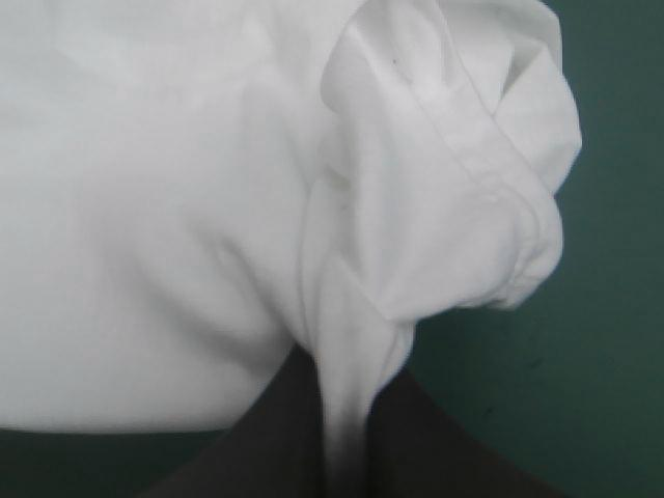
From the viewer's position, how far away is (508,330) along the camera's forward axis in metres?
0.256

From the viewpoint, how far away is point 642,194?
9.78 inches

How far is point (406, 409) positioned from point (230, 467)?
29mm

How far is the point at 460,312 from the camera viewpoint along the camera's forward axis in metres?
0.261

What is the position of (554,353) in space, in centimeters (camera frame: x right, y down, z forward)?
(10.9, 6.3, 25.3)

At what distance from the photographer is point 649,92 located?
0.248m

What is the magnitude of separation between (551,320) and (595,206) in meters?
0.059

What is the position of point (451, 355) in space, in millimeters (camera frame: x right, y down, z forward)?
(61, 66, 260)

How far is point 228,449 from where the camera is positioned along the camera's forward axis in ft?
0.232

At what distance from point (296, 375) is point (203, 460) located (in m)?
0.027

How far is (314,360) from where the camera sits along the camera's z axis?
0.098 m

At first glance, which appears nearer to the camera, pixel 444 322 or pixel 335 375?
pixel 335 375

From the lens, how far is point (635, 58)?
9.81 inches

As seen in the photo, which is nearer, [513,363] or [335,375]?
[335,375]

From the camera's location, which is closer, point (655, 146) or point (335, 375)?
point (335, 375)

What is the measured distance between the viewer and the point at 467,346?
259 millimetres

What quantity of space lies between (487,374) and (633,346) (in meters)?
0.069
